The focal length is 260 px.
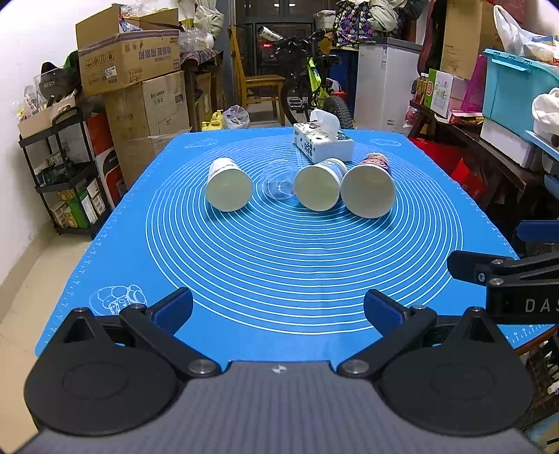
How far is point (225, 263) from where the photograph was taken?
12.04 inches

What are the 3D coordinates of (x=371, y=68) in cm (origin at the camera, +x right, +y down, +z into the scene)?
(63.7, -111.2, 148.3)

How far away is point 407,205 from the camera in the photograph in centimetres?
40.1

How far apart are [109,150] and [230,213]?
1057 mm

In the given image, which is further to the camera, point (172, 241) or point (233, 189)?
point (233, 189)

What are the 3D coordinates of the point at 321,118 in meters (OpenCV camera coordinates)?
(0.087, -0.232, 0.511)

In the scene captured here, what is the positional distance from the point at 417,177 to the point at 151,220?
0.508 metres

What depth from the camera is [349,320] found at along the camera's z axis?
0.243 metres

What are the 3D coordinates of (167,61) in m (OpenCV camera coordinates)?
(-0.534, -0.790, 0.963)

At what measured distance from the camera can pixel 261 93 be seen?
7.998ft

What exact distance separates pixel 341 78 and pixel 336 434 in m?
2.530

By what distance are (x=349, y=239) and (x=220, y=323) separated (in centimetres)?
19.5

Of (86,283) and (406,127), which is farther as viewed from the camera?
(406,127)

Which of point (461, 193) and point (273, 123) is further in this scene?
point (273, 123)

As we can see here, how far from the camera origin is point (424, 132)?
1.276m

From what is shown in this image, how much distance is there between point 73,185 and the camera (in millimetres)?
841

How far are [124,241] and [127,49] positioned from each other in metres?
0.861

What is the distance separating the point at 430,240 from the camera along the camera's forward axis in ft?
1.087

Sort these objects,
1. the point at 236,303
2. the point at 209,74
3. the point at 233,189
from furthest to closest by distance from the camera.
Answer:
the point at 209,74, the point at 233,189, the point at 236,303

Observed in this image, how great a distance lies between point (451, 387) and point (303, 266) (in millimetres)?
258

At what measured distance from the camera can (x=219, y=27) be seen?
1.489 metres

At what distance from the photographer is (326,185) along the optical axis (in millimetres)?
359

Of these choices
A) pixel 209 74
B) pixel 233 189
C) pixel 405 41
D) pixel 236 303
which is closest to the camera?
pixel 236 303
